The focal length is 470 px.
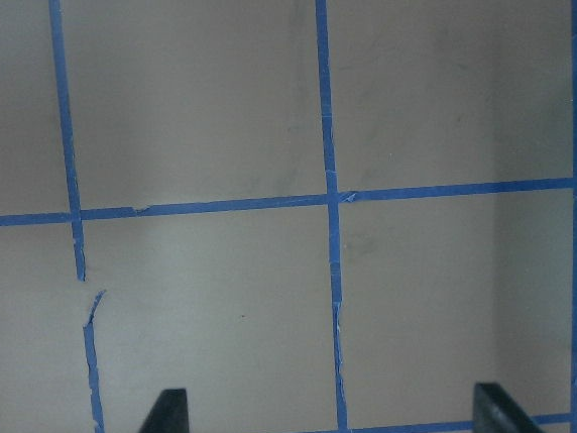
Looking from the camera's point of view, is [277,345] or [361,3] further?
[277,345]

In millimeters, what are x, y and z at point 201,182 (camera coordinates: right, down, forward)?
(-83, -33, 445)

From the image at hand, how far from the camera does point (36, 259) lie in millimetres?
453

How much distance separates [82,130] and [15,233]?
0.119 m

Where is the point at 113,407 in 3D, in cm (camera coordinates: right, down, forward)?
(-17.6, 19.2, 46.8)

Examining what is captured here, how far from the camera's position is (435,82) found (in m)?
0.434

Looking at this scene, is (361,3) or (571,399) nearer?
(361,3)

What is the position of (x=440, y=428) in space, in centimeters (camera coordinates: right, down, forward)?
(15.5, 21.6, 46.9)

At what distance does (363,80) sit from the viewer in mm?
435

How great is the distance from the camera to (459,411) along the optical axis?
46.7 centimetres

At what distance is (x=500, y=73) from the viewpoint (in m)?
0.433

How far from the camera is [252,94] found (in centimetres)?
43.6

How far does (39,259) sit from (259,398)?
0.254 metres

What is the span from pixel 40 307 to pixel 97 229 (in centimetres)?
9.7

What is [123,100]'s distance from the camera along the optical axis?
437mm

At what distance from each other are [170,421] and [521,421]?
92 mm

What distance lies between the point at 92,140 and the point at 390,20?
0.980 feet

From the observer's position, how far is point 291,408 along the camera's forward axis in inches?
18.42

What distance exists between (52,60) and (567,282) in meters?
0.535

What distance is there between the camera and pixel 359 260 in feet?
1.484
